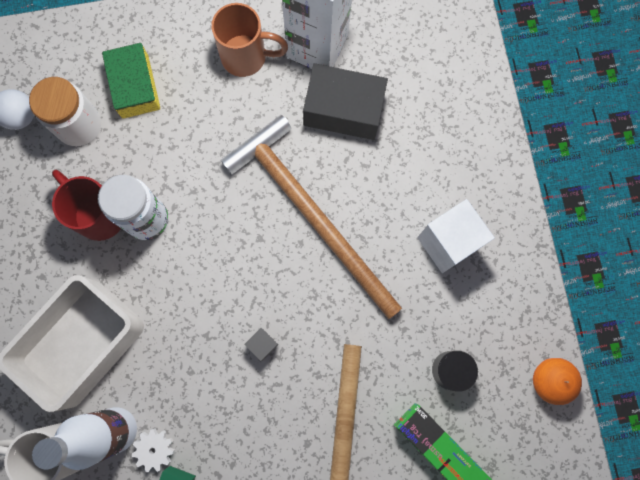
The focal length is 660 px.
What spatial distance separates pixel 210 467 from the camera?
2.910 feet

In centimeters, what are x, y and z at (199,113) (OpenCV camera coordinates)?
(-17.8, -18.7, 97.6)

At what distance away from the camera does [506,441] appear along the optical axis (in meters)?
0.897

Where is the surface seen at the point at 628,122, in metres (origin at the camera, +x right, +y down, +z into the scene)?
(0.785, -0.299, 1.678)

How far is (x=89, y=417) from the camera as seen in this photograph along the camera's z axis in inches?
30.05

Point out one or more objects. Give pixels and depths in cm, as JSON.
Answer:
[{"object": "sponge", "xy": [131, 80], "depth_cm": 94.1}, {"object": "bin", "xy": [70, 344], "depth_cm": 91.1}]

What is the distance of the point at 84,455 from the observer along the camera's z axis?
2.389 feet

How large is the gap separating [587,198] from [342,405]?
104.3cm

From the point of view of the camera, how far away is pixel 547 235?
94.8cm

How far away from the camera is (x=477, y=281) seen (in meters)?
0.936

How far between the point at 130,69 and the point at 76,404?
1.551ft

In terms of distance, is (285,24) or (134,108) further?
(134,108)

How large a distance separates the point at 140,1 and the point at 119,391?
581 mm

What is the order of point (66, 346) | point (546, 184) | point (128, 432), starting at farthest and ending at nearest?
point (546, 184) > point (66, 346) > point (128, 432)

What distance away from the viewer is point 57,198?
2.857 ft

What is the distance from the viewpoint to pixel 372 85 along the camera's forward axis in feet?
3.027

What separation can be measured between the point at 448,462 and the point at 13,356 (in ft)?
1.924

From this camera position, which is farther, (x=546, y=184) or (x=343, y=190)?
(x=546, y=184)
